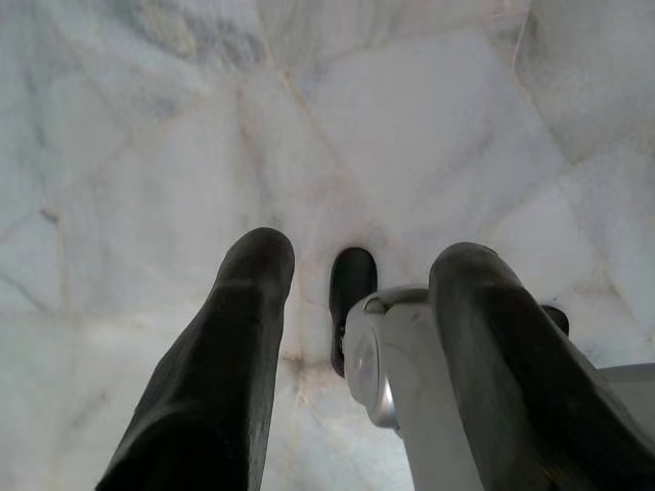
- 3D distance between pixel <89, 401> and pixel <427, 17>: 79 centimetres.
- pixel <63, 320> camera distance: 65 centimetres.
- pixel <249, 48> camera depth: 62 centimetres.
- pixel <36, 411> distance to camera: 66 centimetres.
